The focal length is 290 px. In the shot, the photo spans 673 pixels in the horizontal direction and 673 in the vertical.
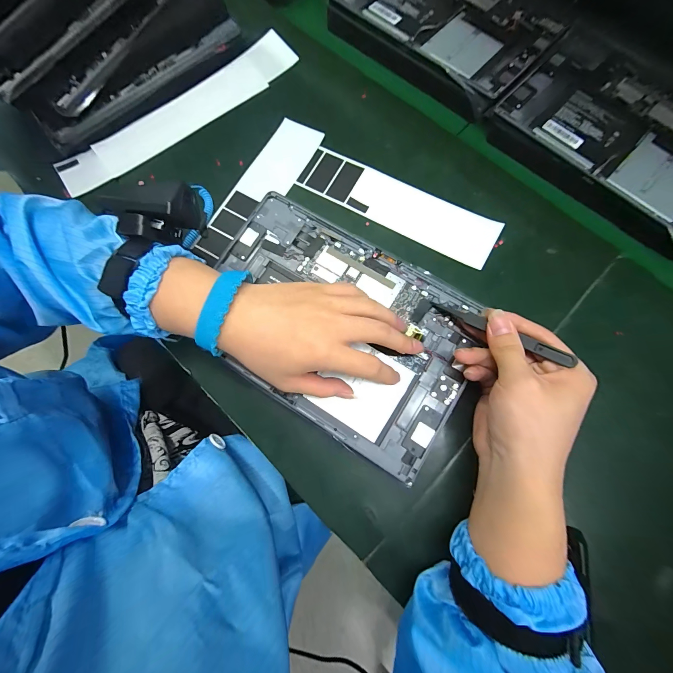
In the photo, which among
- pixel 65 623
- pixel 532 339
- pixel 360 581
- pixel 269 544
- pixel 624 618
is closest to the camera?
pixel 65 623

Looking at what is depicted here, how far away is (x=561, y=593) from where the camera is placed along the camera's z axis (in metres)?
0.18

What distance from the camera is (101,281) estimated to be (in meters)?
0.22

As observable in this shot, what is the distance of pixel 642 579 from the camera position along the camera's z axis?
12.67 inches

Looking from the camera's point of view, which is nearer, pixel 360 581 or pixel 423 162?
pixel 423 162

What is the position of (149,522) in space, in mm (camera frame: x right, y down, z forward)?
(-140, 139, 219)

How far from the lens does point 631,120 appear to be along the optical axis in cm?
31.9

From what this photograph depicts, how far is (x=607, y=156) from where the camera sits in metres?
0.31

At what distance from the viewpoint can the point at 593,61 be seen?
33.7 centimetres

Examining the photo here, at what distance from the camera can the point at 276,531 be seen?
34.9 centimetres

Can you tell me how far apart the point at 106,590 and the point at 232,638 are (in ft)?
0.27

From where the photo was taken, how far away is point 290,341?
0.682ft

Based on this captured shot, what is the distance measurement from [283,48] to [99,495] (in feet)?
1.68

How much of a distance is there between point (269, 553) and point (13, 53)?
501 millimetres

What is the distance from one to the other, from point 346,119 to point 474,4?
23.2 centimetres

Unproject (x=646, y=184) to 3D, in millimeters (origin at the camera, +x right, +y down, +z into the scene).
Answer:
(315, -155, 299)

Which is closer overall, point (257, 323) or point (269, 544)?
point (257, 323)

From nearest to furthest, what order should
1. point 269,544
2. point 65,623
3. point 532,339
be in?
1. point 65,623
2. point 532,339
3. point 269,544

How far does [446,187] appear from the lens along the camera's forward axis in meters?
0.33

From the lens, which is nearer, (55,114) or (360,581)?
(55,114)

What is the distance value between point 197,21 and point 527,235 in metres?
0.45

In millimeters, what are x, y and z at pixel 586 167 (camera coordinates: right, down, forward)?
(260, -176, 306)

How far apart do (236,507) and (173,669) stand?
10.4cm
